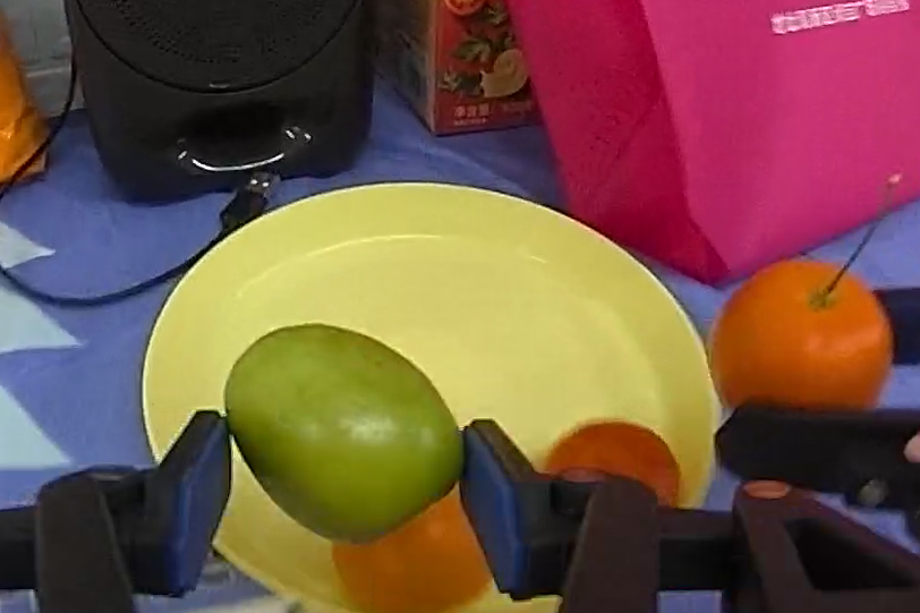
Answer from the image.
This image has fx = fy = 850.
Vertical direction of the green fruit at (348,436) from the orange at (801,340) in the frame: down
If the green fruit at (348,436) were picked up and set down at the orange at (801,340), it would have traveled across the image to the right.
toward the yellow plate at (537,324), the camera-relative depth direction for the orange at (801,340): farther
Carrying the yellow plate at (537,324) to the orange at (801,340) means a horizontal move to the right in the frame.
